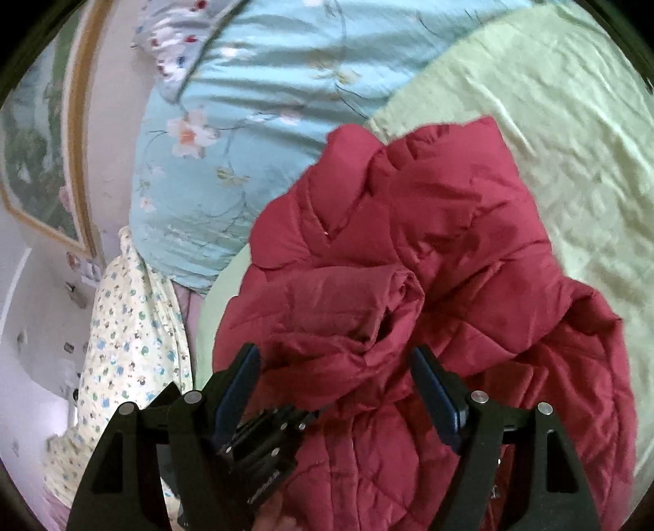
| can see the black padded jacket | No. |
| true distance the spot at pixel column 410, row 121 to the jacket at pixel column 450, row 229 | 19.9 centimeters. |
